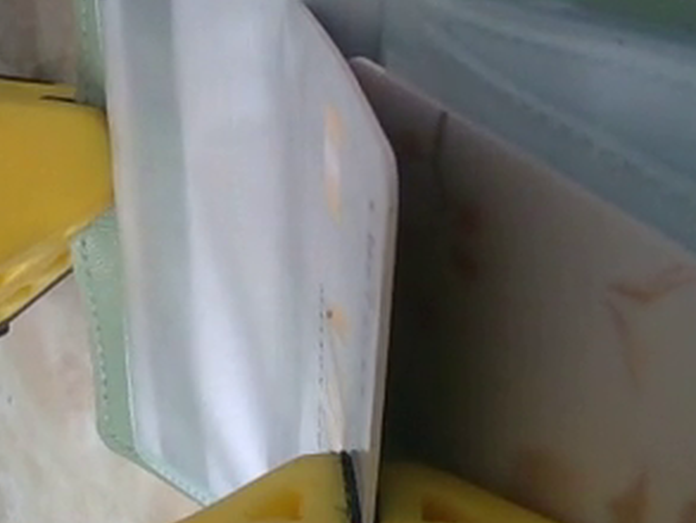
[request] The spot at pixel (122, 353) — depth? [mm]
[reply] ~178 mm
[request] The spot at pixel (224, 143) — depth? [mm]
[reply] ~132 mm
[request] The spot at pixel (160, 179) — depth? [mm]
[reply] ~147 mm
[request] The spot at pixel (124, 272) — depth? [mm]
[reply] ~166 mm
[request] The spot at pixel (286, 421) — depth? [mm]
[reply] ~135 mm
[request] The spot at pixel (271, 105) — depth? [mm]
[reply] ~122 mm
[request] How far back from the lens is the spot at pixel (647, 464)? [mm]
[reply] ~84 mm
